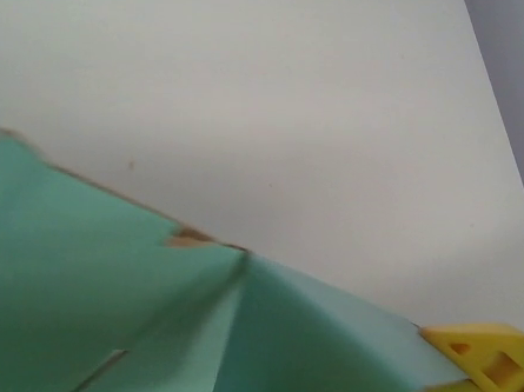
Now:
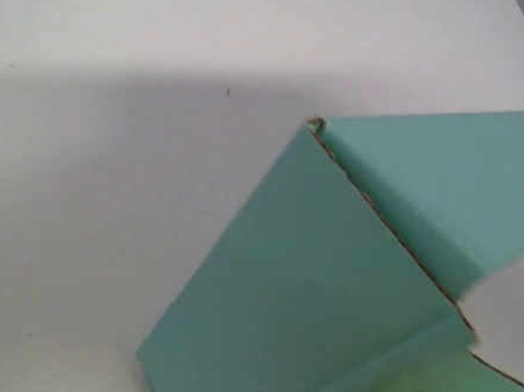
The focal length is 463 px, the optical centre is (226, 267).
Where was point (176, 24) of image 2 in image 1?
[85, 95]
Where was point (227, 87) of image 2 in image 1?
[128, 158]
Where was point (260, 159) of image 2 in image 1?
[148, 228]
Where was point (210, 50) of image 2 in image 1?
[116, 121]
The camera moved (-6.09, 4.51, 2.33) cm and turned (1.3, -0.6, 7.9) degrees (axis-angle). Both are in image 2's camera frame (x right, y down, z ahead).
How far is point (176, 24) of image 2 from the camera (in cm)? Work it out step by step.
Same point in image 1: (85, 95)
Lens distortion: small
Corrected for the turn = (85, 95) rotated by (-1.3, 0.6, -7.9) degrees = (70, 128)
Disparity in x = 70 - 176 = -106 px
Pixels from centre = 70 - 226 = -156 px
Depth = (focal length * move right - pixels from centre * move ahead) / disparity = (463 * (-6.09) - (-156) * 2.33) / (-106) = (-2819.67 - (-363.48)) / (-106) = -2456.19 / (-106) = 23.2 cm
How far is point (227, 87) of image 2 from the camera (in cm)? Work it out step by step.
Same point in image 1: (128, 158)
Lens distortion: small
Corrected for the turn = (128, 158) rotated by (-1.3, 0.6, -7.9) degrees = (120, 183)
Disparity in x = 120 - 227 = -107 px
Pixels from centre = 120 - 226 = -106 px
Depth = (focal length * move right - pixels from centre * move ahead) / disparity = (463 * (-6.09) - (-106) * 2.33) / (-107) = (-2819.67 - (-246.98)) / (-107) = -2572.69 / (-107) = 24.0 cm
